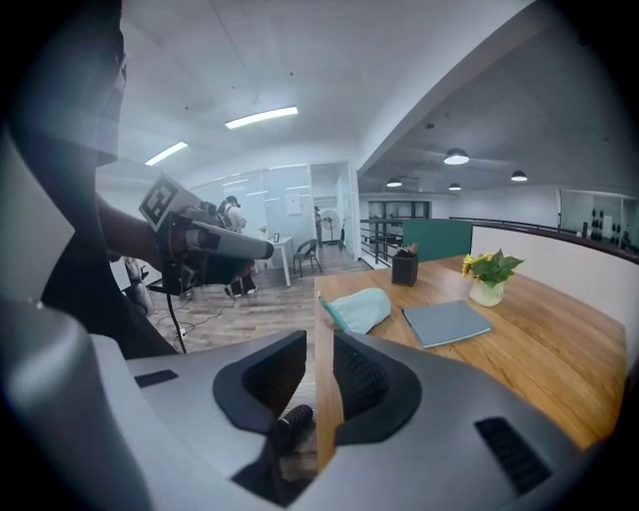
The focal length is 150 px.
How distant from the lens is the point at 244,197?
304.4 centimetres

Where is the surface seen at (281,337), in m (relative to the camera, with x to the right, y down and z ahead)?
(-0.026, 0.055, 0.092)

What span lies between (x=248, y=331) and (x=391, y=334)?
5.066 feet

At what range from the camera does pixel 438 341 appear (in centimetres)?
25.5

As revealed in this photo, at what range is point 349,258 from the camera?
11.729ft

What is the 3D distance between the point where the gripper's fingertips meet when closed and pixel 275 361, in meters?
0.04

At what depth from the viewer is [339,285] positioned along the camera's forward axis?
0.64m

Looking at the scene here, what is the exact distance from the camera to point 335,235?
402.3 centimetres

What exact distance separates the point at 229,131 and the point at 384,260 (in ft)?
14.21

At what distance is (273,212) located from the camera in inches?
123.73

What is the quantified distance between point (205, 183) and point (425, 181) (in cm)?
611.9

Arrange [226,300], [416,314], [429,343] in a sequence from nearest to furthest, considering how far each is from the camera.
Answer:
[429,343] → [416,314] → [226,300]

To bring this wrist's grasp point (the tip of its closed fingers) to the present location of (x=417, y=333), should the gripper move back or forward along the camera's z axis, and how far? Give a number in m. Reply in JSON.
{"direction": "forward", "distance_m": 0.192}

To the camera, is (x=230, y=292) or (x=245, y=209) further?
(x=245, y=209)

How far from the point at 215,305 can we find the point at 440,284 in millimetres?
2592

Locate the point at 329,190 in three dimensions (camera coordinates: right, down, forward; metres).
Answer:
(0.233, -1.634, 3.515)

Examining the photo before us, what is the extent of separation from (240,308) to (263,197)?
236.3 cm

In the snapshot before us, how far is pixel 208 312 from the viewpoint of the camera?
68.74 inches

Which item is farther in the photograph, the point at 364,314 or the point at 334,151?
the point at 334,151

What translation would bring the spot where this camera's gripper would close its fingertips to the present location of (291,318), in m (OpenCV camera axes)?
(-0.324, 0.648, 1.496)

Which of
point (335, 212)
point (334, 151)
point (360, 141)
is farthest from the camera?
point (335, 212)

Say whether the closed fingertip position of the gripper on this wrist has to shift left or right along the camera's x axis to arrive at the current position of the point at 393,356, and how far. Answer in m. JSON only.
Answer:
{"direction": "right", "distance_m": 0.044}

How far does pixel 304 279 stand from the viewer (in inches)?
104.49

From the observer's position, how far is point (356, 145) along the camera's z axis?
8.952ft

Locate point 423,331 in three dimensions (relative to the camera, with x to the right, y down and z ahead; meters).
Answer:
(0.248, 0.181, 0.298)

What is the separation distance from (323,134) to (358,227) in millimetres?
2177

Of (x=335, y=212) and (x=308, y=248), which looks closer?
(x=308, y=248)
